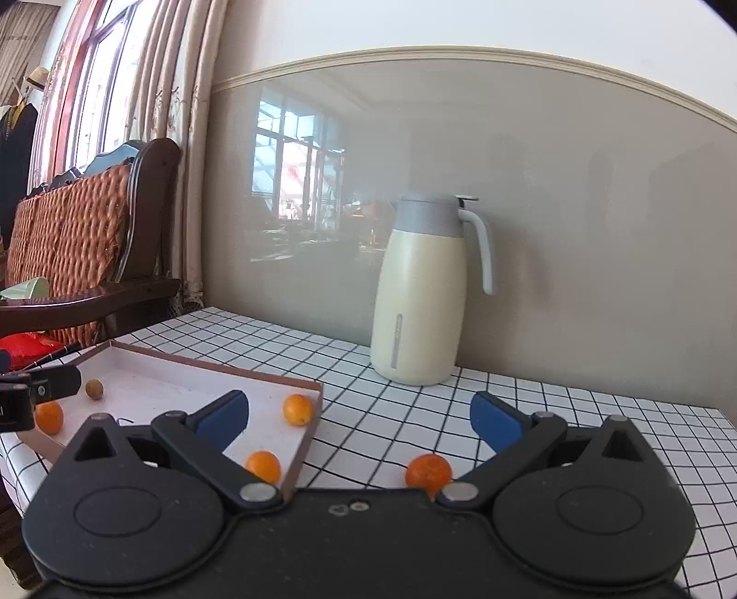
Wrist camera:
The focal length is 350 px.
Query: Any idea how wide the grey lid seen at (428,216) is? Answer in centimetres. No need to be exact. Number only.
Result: 6
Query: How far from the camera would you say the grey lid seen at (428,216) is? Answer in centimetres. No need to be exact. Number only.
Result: 44
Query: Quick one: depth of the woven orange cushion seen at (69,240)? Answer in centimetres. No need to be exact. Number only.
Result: 73
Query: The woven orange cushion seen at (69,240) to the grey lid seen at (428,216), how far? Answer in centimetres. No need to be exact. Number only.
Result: 99
